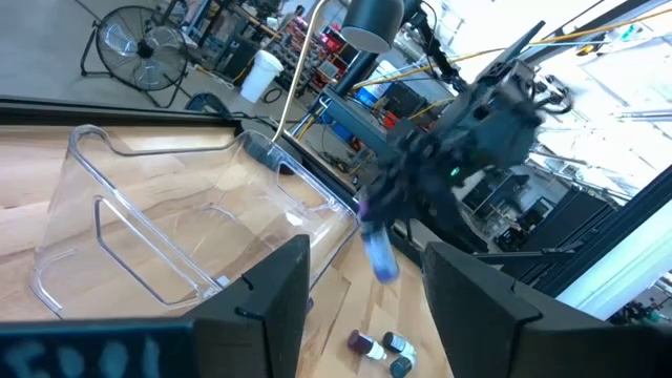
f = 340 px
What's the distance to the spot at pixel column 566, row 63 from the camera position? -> Around 381.4 cm.
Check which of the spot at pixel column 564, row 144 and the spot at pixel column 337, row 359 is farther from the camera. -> The spot at pixel column 564, row 144.
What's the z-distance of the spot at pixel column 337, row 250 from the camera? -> Around 56.5 cm.
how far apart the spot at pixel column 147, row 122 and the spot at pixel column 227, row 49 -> Around 353.9 cm.
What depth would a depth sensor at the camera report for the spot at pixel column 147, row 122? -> Around 48.1 cm.
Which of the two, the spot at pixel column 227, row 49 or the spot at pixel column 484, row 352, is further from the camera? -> The spot at pixel column 227, row 49.
